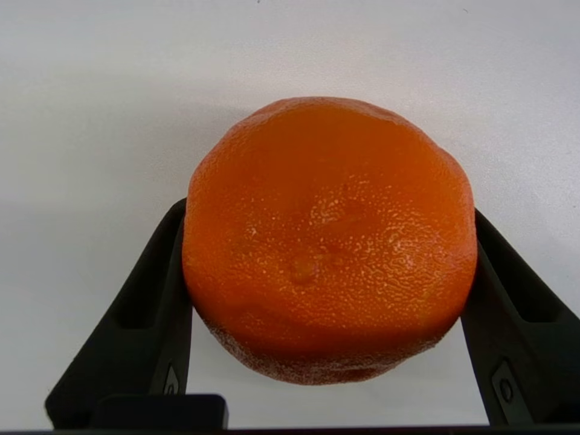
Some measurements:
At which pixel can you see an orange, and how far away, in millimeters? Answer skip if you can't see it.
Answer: column 327, row 241, 72mm
